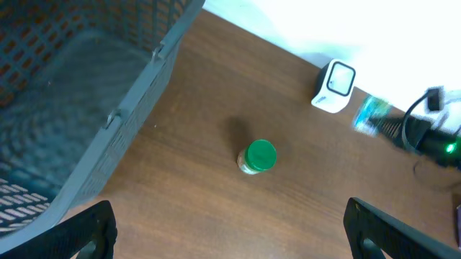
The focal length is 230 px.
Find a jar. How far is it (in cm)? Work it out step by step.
Location: (256, 158)
Endpoints: (250, 144), (263, 170)
Size in the image = √((263 − 250)² + (170 − 144)²) = 29 px
Physical size ≈ 6.0 cm
Depth = focal length × physical size ÷ size in the image = 230 × 6.0 ÷ 29 = 47.6 cm
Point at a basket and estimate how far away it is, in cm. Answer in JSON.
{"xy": [88, 49], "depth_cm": 54.7}
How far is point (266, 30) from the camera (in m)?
0.695
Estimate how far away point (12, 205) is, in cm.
33.8
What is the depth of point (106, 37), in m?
0.562
